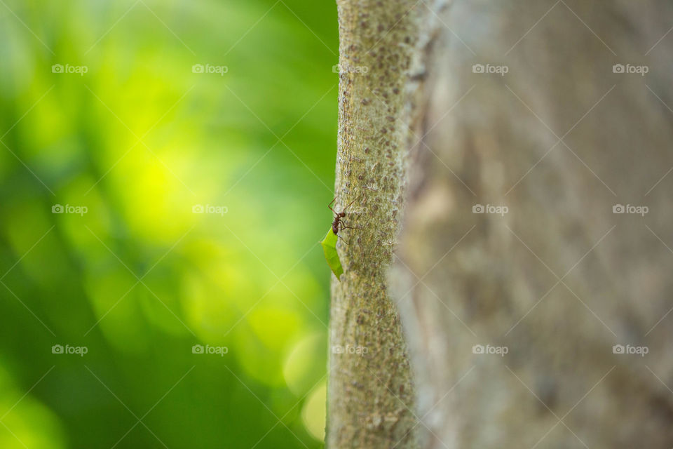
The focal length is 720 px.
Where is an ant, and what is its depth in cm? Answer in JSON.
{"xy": [338, 219], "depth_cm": 18.7}
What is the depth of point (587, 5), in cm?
11.2
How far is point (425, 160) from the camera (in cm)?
11.4
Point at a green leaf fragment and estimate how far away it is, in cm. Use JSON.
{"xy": [332, 253], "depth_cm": 19.5}
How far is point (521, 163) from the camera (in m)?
0.111
